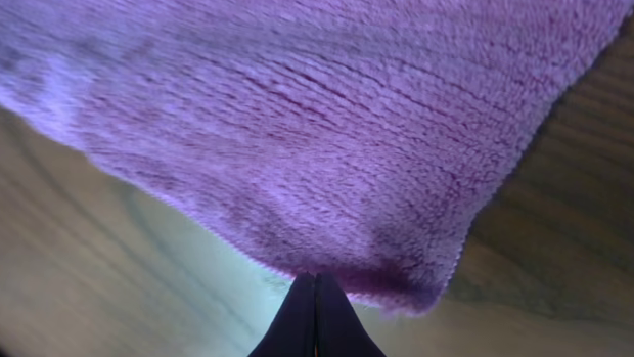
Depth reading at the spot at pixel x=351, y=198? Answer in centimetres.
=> 11.8
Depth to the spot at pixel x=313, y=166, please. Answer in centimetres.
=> 12.0
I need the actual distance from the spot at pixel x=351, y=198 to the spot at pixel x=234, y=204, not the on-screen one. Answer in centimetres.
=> 4.9
